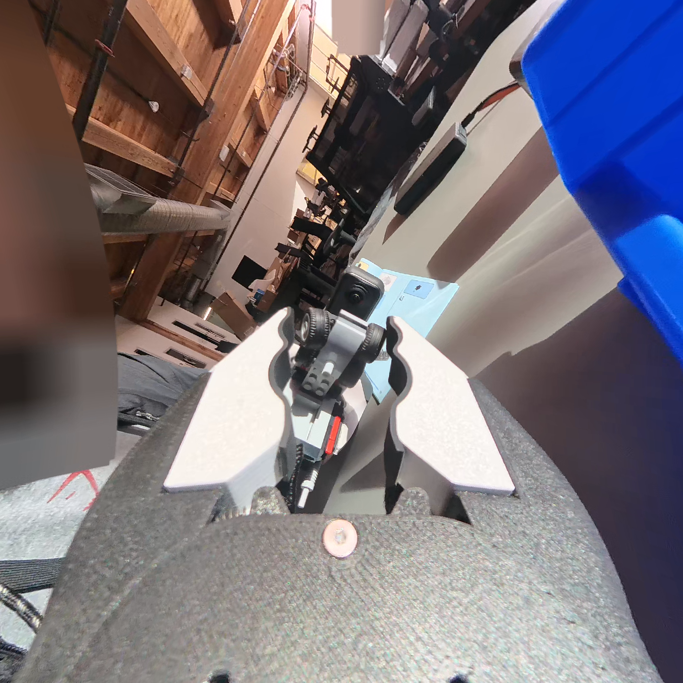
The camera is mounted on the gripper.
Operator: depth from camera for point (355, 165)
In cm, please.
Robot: 132.9
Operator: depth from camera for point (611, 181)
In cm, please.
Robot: 10.9
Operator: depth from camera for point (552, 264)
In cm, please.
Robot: 17.5
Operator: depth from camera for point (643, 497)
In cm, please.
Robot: 9.8
